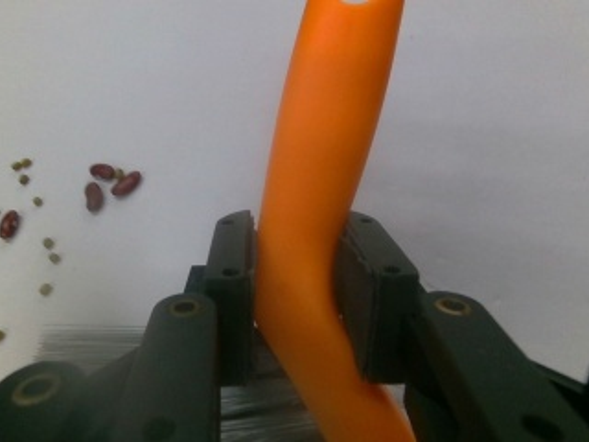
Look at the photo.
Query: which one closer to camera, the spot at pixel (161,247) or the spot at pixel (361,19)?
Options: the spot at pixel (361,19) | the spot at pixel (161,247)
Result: the spot at pixel (361,19)
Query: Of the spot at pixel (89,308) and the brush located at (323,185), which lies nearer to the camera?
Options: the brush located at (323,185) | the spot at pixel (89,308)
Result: the brush located at (323,185)
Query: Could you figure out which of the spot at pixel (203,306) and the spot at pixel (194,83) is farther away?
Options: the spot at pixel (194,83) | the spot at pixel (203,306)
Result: the spot at pixel (194,83)
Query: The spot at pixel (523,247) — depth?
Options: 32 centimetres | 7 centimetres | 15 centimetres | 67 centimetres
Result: 15 centimetres
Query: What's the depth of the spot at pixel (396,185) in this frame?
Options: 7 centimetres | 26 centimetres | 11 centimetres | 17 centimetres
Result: 17 centimetres
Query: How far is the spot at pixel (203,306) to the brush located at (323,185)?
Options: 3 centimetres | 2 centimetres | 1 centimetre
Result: 3 centimetres
